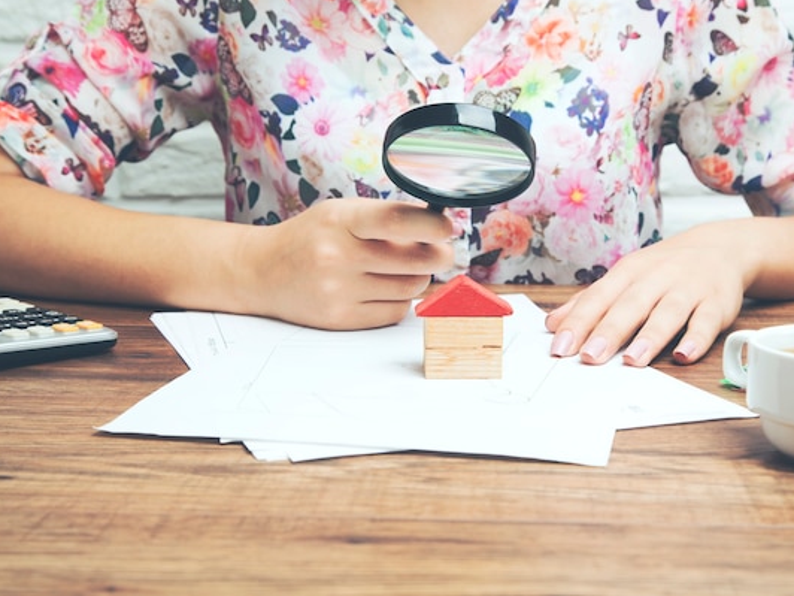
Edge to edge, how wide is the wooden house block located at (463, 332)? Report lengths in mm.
65mm

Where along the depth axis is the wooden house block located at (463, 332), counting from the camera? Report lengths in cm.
103.3cm

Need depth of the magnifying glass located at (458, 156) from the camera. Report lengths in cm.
100.0cm

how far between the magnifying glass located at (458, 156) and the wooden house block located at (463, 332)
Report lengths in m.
0.116m

